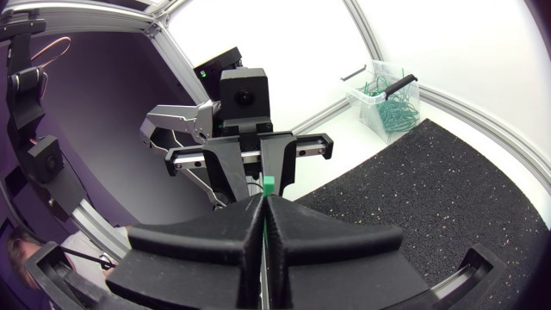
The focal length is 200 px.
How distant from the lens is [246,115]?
0.604 feet

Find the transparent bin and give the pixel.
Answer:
[362,98]

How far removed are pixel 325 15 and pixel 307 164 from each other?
0.601 m

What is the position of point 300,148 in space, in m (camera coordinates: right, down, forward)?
(0.032, 0.003, 0.186)

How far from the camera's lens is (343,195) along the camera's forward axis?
0.453 metres

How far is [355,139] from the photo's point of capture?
60.5 cm

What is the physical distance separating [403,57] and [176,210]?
1.860 meters

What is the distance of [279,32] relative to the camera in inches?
26.72

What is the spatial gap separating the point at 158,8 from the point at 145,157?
131.7cm

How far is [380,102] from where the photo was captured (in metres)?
0.398

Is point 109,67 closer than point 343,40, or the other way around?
point 343,40

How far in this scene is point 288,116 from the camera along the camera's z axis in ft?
2.776

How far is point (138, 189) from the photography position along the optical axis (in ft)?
4.110

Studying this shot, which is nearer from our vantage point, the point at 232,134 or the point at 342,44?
the point at 232,134

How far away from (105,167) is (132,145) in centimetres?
38.0

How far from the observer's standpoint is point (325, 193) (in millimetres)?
495

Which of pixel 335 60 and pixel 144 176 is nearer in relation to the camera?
pixel 335 60

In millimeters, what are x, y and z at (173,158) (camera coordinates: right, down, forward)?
(-90, 13, 172)
